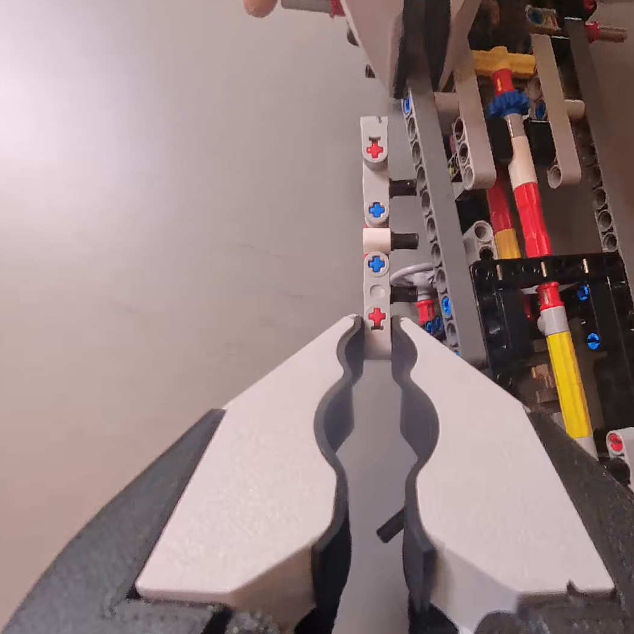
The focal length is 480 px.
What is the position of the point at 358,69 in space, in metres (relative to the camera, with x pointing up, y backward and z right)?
(0.107, -0.226, 0.022)

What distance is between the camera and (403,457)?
177mm

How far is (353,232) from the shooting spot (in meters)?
0.20

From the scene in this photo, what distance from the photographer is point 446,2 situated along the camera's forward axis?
0.14 meters

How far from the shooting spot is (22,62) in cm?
22.4

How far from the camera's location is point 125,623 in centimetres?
6.0

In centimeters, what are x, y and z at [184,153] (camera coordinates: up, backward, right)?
(6.4, -21.3, -5.0)

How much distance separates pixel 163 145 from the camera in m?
0.21

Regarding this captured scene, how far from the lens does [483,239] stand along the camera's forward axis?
0.498 feet

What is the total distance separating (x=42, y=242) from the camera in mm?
202

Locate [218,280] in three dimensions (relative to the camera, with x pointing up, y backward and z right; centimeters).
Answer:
(1.2, -19.8, -3.5)

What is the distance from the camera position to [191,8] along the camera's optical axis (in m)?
0.23
